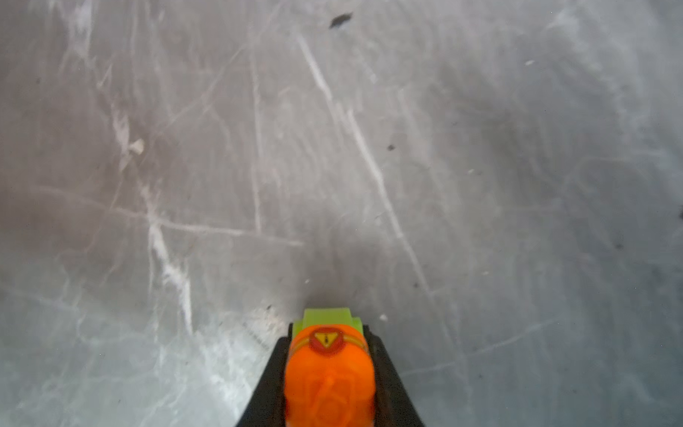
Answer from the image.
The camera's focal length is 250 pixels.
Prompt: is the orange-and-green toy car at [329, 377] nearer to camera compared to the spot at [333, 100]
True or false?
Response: true

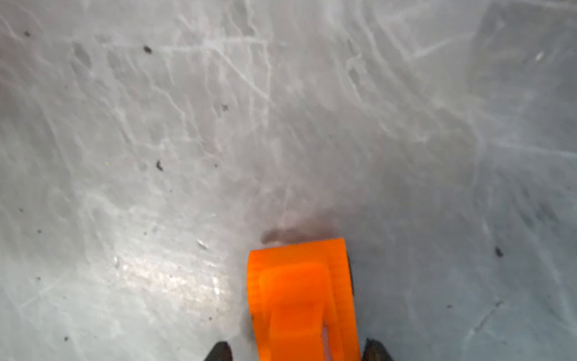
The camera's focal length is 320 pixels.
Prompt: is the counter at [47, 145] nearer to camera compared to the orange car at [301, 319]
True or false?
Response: false

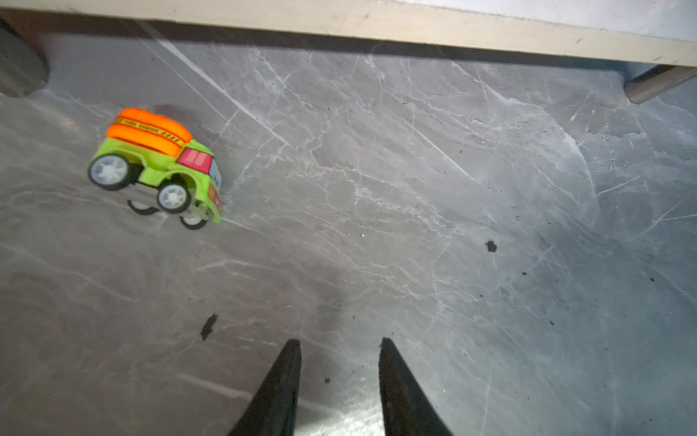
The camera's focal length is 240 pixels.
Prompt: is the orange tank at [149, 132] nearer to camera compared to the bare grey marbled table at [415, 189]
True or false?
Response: true

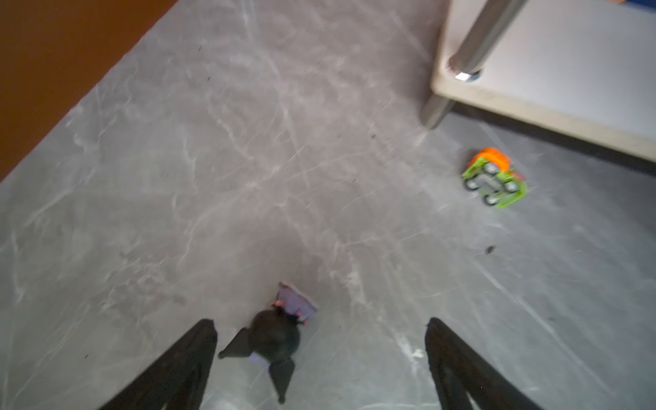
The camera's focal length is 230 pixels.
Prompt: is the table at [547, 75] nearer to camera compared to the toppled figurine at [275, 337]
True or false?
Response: false

